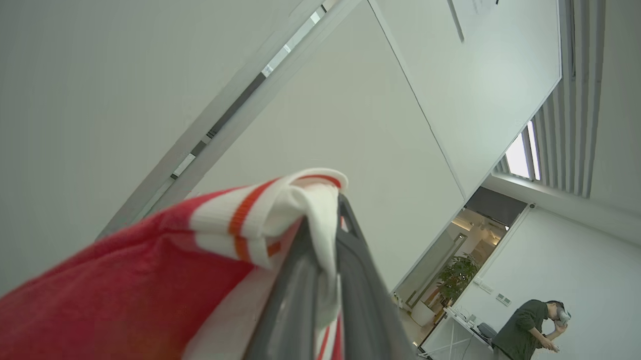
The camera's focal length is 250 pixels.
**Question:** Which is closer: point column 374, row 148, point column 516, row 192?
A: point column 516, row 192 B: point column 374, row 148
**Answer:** B

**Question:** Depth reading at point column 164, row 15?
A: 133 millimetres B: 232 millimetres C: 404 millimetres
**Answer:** C

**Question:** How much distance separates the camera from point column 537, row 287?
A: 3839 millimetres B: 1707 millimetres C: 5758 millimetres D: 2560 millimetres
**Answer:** D

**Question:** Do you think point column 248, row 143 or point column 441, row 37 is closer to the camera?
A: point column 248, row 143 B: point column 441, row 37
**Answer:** A

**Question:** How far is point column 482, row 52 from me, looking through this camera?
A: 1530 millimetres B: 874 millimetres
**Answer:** B

